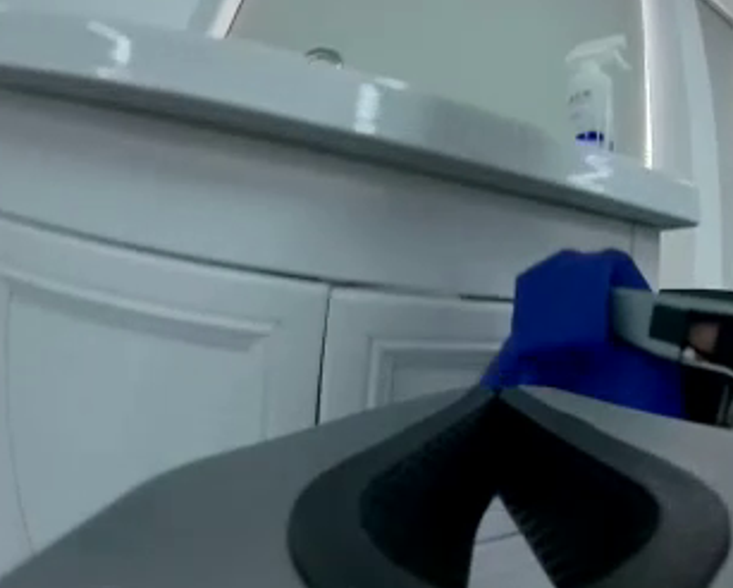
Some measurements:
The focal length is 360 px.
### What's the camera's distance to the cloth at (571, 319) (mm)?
175

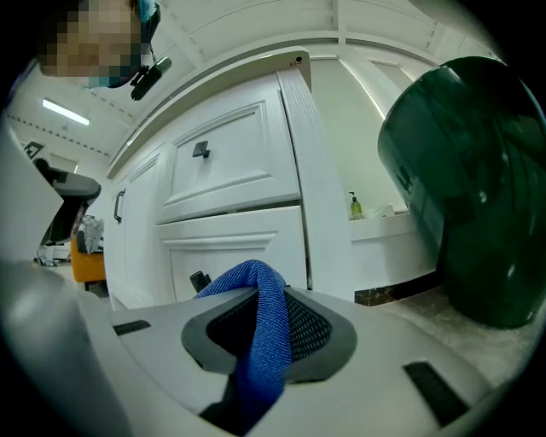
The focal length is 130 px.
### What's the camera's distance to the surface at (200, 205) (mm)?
191

